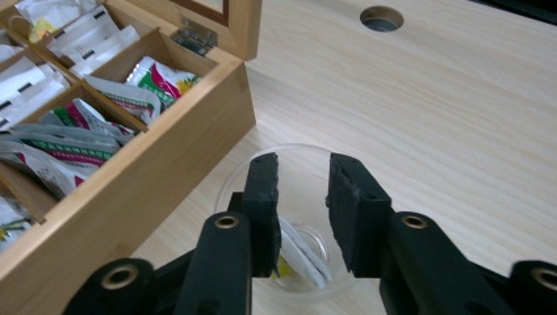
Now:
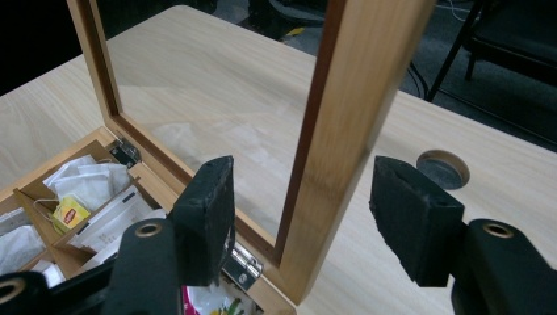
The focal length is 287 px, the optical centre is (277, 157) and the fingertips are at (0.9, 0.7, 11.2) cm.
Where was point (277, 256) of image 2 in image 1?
[225, 15]
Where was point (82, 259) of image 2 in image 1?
[62, 66]
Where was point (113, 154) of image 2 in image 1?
out of view
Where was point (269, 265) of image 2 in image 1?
[221, 26]
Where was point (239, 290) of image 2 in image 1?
[199, 58]
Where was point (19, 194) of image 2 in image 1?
out of view
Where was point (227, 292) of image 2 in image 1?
[189, 71]
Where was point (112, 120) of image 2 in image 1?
out of view
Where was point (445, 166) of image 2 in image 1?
[385, 21]
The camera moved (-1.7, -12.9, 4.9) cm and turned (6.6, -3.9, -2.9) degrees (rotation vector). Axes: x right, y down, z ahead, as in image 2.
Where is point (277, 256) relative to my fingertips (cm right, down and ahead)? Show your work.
Match in image 1: (225, 15)
Lens distortion: small
Without the rotation = (225, 15) rotated by (-6.6, 3.9, 2.9) degrees = (253, 53)
Shift in y = 53 - 256 = -203 px
Pixels from centre = 53 - 157 = -104 px
Depth = (focal length * move down - pixels from centre * move ahead) / shift = (287 * (-12.9) - (-104) * 4.9) / (-203) = (-3702.3 - (-509.6)) / (-203) = -3192.7 / (-203) = 15.7 cm
Right of the camera = (x - centre x) * depth / focal length = (277 - 277) * 15.7 / 287 = 0.0 cm
Down from the camera = (y - centre y) * depth / focal length = (256 - 157) * 15.7 / 287 = 5.4 cm
Offset = (right, down, depth) - fingertips = (0.0, 5.4, 15.7) - (0.9, 0.7, 11.2) = (-0.9, 4.7, 4.5) cm
Would the fingertips close on that exact spot? no
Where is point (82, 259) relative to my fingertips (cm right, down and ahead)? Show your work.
Match in image 1: (62, 66)
Lens distortion: small
Without the rotation = (62, 66) rotated by (-6.6, 3.9, 2.9) degrees = (100, 95)
Shift in y = 95 - 259 = -164 px
Pixels from centre = 95 - 157 = -62 px
Depth = (focal length * move down - pixels from centre * move ahead) / shift = (287 * (-12.9) - (-62) * 4.9) / (-164) = (-3702.3 - (-303.8)) / (-164) = -3398.5 / (-164) = 20.7 cm
Right of the camera ≈ -14.3 cm
Down from the camera ≈ 7.5 cm
Offset = (right, down, depth) - fingertips = (-14.3, 7.5, 20.7) - (0.9, 0.7, 11.2) = (-15.2, 6.8, 9.5) cm
Would the fingertips close on that exact spot? no
